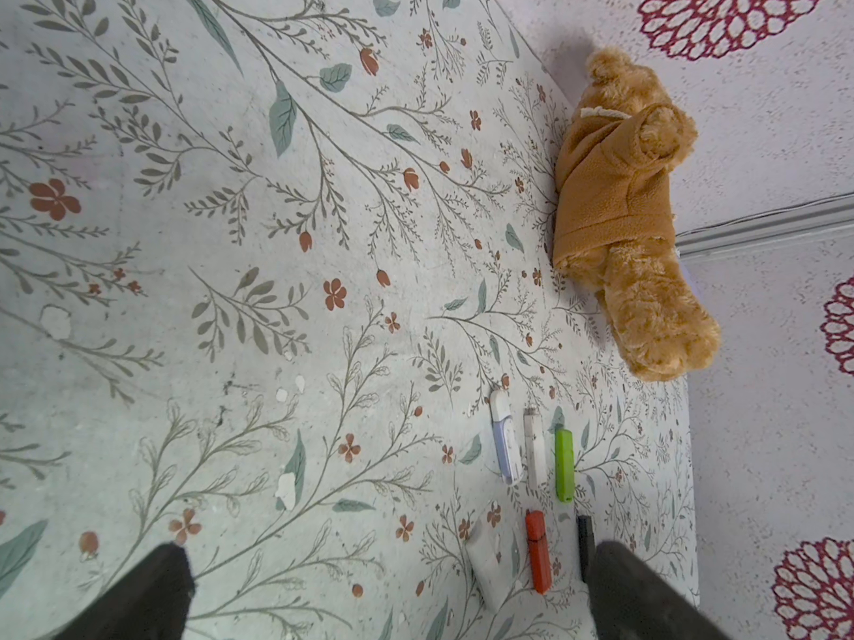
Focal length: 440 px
With pixel rows counted downward from the top edge, which has the larger row number, the small white plastic cap at x=498, y=400 or the red drive?
Answer: the red drive
From the camera's view, which side of the red drive, left or right, is farther from the gripper?
Answer: right
Would a leftward sideways sweep of the gripper, in the camera's view, be the direction that could clip the red drive?
Answer: no
